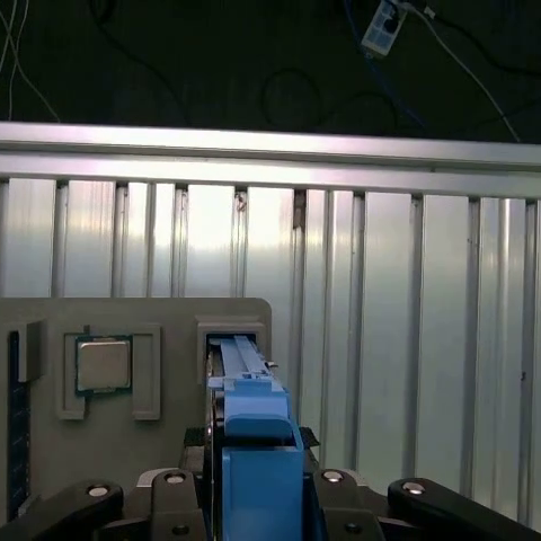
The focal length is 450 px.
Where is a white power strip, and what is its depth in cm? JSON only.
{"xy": [373, 40], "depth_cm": 113.2}
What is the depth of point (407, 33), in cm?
114.5
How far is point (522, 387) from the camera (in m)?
0.305
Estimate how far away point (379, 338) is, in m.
0.303
